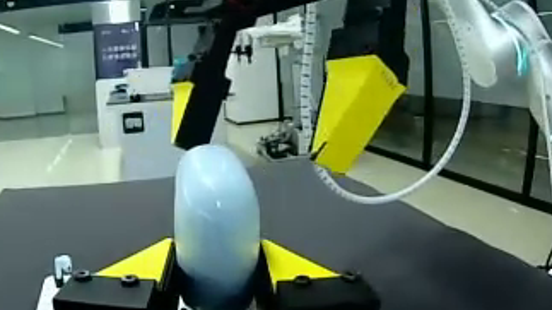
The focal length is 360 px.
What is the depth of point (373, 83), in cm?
10.7
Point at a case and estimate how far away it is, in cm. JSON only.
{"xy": [219, 228], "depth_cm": 9.4}
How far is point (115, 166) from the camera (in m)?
3.150
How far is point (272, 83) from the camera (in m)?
4.831
